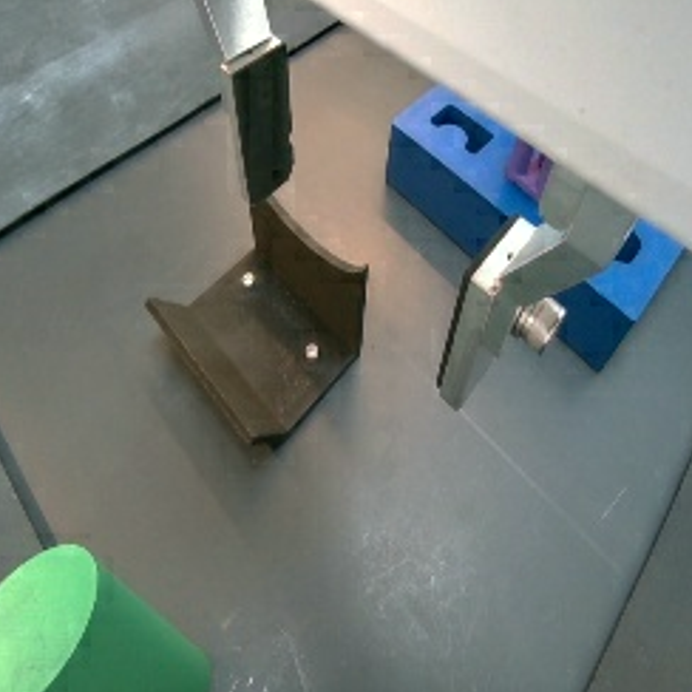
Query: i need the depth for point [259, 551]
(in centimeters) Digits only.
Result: 28
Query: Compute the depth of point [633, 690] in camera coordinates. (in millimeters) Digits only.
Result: 234
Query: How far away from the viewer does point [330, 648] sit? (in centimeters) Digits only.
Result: 26
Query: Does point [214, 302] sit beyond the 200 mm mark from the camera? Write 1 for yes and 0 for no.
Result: 1
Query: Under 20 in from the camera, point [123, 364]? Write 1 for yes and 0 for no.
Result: 1
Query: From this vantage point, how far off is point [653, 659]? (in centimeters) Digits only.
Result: 24
